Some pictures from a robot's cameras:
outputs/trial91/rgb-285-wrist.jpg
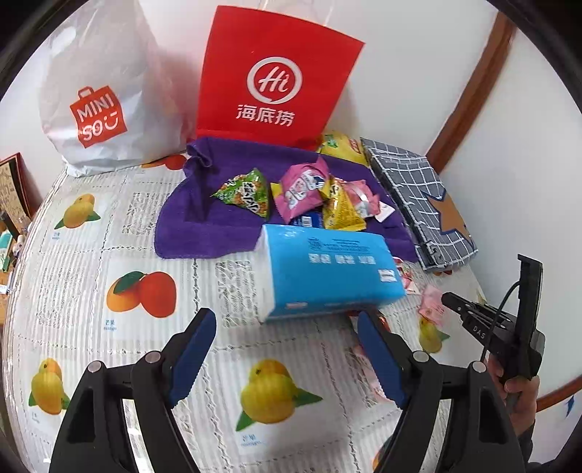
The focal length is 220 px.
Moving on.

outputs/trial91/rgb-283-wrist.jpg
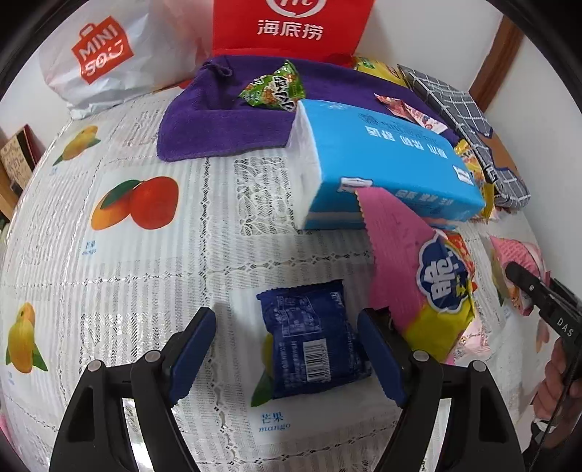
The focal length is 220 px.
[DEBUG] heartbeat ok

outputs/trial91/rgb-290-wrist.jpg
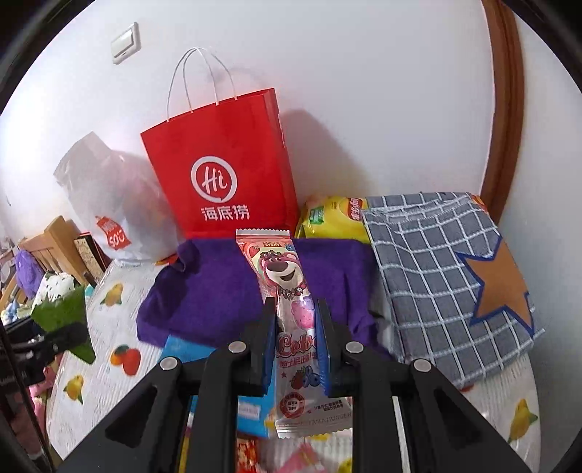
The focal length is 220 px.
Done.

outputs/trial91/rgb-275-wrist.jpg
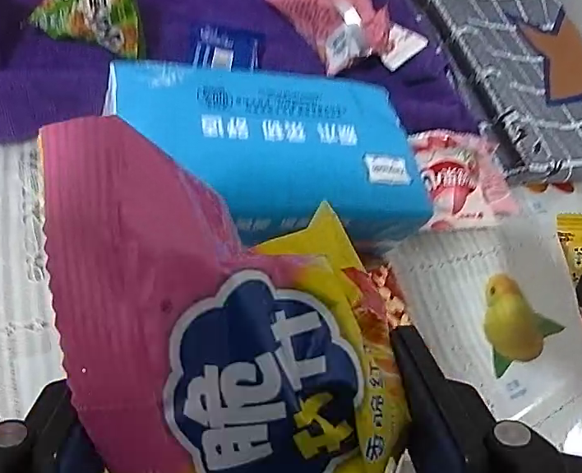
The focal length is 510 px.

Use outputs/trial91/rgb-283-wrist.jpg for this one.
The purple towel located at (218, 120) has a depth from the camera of 150 mm.
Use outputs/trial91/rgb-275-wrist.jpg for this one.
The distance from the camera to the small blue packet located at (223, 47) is 304 mm.
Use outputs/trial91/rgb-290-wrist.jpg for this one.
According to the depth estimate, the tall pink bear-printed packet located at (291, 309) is 108 mm from the camera.
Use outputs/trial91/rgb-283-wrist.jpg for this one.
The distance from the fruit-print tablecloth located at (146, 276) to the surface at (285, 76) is 220 mm.
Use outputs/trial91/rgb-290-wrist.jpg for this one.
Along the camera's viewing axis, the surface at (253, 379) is 64 mm out.
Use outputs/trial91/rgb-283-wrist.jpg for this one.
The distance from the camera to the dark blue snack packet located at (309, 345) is 105 mm.
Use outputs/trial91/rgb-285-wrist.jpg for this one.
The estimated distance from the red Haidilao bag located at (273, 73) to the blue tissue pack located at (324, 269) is 298 mm.
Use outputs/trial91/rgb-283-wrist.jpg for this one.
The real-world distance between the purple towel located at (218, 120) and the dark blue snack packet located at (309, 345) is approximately 171 mm.
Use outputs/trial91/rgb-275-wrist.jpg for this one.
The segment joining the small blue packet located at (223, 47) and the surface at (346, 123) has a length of 109 mm.
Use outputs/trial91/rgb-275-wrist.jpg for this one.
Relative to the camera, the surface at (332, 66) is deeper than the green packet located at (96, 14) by 77 mm.
